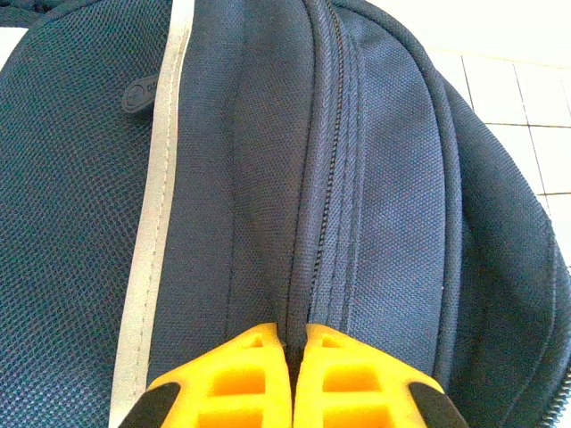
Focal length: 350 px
Prompt: From the camera, how far is pixel <393, 371>? Report lengths in meters.
Response: It's roughly 0.068 m from the lens.

Prompt: Please report the distance between the lens and pixel <256, 356>. Report lengths in meters.
Response: Its depth is about 0.074 m.

Prompt: I want to know how far pixel <563, 173> is from the camera. Report lengths in meters.
Response: I'd estimate 0.499 m.

Prompt: Tell me the distance between the camera and pixel <45, 345>. Report lengths in meters.
Response: Maybe 0.116 m.

Prompt: which is deeper pixel <209, 168> or pixel <311, 278>
Response: I think pixel <209, 168>.

Prompt: I'm wondering how far pixel <256, 356> is from pixel <311, 278>. Report lengths in meters.
Response: Around 0.026 m.

Prompt: What's the camera depth reading for pixel <75, 211>? Report lengths in meters.
Response: That's 0.128 m.

